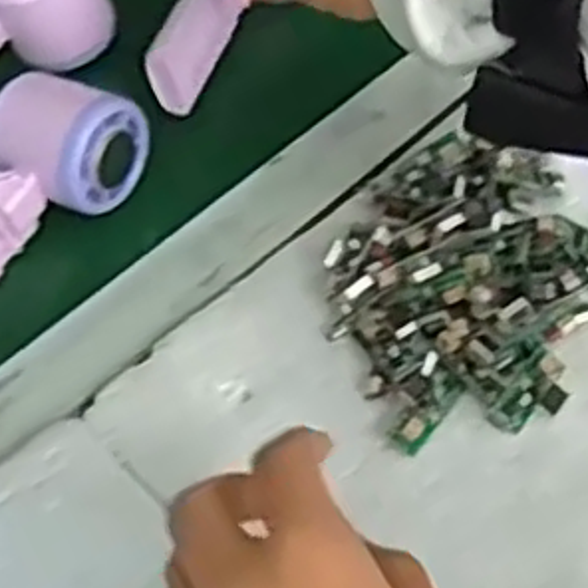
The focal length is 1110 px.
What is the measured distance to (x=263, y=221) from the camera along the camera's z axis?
0.510 metres

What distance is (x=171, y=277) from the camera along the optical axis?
1.621 feet

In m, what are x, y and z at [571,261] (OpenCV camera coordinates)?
(0.118, -0.014, 0.463)

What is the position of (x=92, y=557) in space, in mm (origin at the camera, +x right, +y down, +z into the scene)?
(-75, 98, 429)

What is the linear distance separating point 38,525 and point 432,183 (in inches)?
8.62

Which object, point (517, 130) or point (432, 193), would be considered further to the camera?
point (432, 193)

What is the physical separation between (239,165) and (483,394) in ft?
0.868

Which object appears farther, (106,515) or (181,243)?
(181,243)

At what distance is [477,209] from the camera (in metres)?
0.484

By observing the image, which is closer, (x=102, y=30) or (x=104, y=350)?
(x=104, y=350)

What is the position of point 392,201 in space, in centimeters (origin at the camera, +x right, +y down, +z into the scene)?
(4.4, -4.2, 49.7)

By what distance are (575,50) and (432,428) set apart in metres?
0.156

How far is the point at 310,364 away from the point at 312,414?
24 mm

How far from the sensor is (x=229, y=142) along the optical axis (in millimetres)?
647

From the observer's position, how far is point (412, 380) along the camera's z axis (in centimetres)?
43.9

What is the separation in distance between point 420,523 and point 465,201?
14.7 cm

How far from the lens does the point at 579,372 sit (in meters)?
0.447

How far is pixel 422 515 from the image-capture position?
420 mm

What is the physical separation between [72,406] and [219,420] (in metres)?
0.064

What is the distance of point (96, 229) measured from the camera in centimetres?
61.2

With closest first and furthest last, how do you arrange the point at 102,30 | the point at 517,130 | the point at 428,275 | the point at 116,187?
the point at 517,130
the point at 428,275
the point at 116,187
the point at 102,30

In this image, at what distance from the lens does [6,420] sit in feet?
1.557

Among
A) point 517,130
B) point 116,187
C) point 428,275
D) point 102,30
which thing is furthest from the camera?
point 102,30
